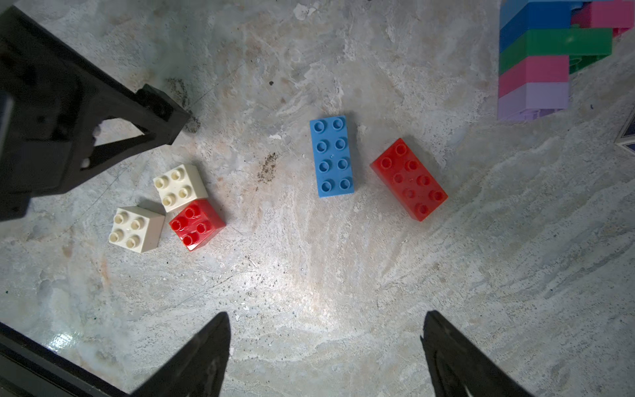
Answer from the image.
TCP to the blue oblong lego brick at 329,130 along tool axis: 13 cm.
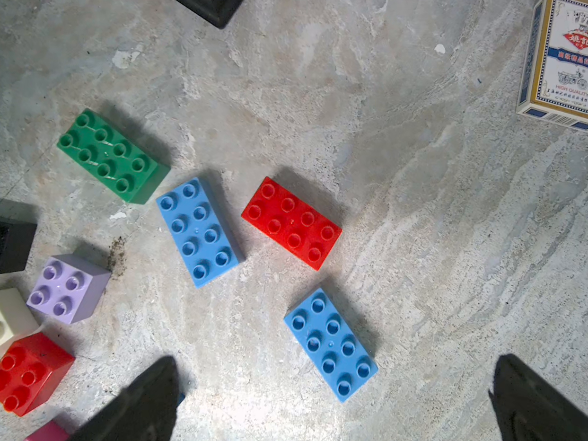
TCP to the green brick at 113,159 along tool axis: 14 cm.
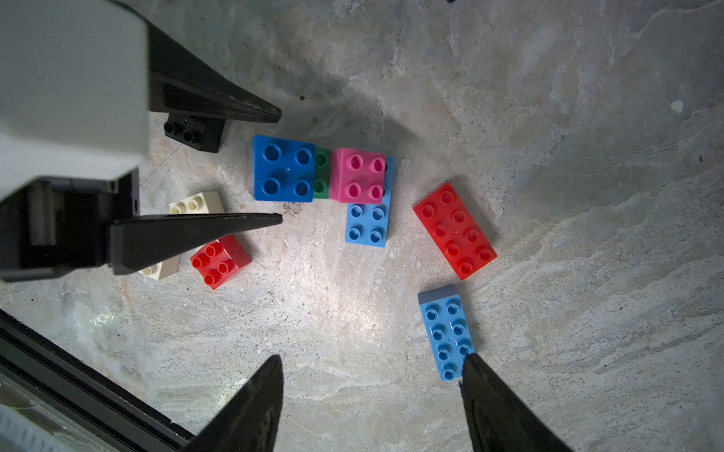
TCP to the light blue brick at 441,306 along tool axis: 8 cm.
